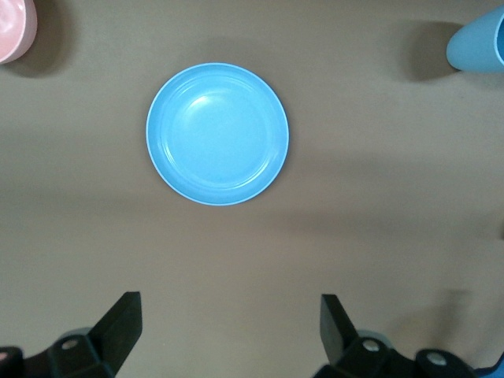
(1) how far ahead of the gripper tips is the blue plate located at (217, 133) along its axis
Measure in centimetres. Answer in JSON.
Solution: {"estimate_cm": 29.2}
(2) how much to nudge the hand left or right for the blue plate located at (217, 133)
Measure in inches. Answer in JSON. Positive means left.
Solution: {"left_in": 1.5}
